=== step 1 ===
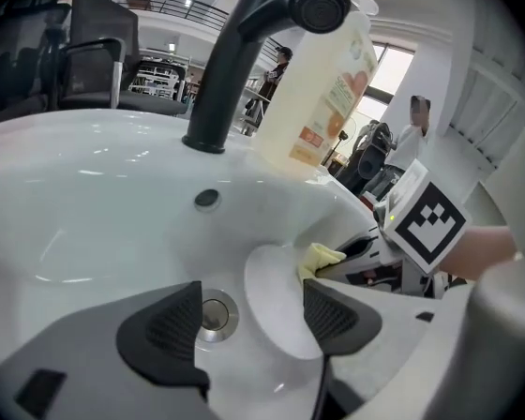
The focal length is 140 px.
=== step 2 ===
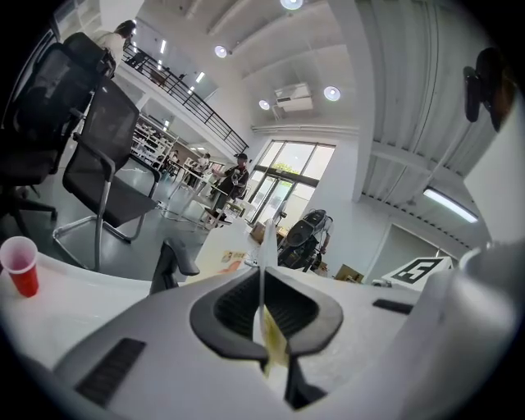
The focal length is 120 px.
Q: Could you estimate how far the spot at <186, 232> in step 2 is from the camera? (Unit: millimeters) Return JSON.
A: {"result_mm": 1571}
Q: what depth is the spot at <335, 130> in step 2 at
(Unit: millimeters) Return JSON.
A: {"result_mm": 3554}
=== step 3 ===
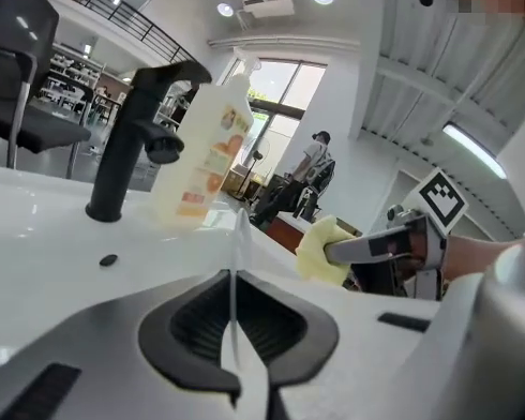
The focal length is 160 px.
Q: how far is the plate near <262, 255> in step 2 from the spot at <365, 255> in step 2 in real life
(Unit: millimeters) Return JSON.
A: {"result_mm": 3703}
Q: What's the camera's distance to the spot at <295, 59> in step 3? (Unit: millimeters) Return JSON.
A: {"result_mm": 3714}
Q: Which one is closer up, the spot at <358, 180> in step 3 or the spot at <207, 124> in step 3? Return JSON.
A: {"result": "spot at <207, 124> in step 3"}
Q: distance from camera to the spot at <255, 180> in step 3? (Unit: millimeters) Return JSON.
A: {"result_mm": 3696}
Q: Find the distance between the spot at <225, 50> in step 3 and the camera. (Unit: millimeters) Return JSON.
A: {"result_mm": 4179}
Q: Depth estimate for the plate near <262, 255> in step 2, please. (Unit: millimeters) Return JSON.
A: {"result_mm": 109}
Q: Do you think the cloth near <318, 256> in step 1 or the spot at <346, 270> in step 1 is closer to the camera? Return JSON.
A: {"result": "spot at <346, 270> in step 1"}
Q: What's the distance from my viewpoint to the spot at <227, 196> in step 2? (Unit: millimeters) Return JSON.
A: {"result_mm": 2051}
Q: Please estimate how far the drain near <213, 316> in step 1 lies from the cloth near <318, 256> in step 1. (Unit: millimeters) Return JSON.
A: {"result_mm": 157}
